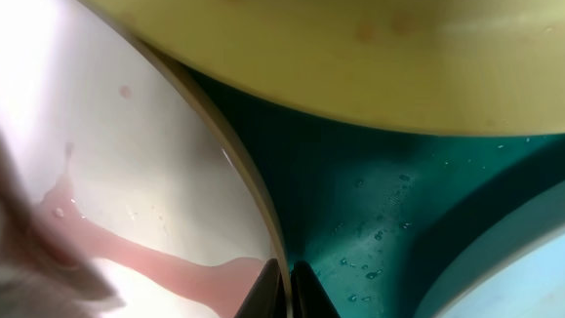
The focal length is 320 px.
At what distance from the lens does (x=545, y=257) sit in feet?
0.275

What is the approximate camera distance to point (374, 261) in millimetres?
98

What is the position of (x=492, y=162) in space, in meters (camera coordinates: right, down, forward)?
(0.053, 0.001, 0.078)

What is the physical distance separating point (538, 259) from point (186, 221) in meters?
0.101

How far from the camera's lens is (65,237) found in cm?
11.1

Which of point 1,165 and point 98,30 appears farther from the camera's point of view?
point 1,165

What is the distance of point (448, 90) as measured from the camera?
0.222ft

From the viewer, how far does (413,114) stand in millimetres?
68

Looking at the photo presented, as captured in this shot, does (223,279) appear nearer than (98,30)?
No

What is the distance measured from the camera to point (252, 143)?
8.7 cm

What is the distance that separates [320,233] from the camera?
0.315 ft

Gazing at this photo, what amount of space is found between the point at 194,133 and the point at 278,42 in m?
0.034

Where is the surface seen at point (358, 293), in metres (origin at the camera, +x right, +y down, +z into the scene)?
(0.026, 0.045, 0.105)

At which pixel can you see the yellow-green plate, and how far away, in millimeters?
[387, 54], 69 millimeters

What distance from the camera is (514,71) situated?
0.066 meters

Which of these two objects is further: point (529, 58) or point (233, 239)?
point (233, 239)

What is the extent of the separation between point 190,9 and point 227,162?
3.9cm

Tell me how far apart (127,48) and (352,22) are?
2.18 inches
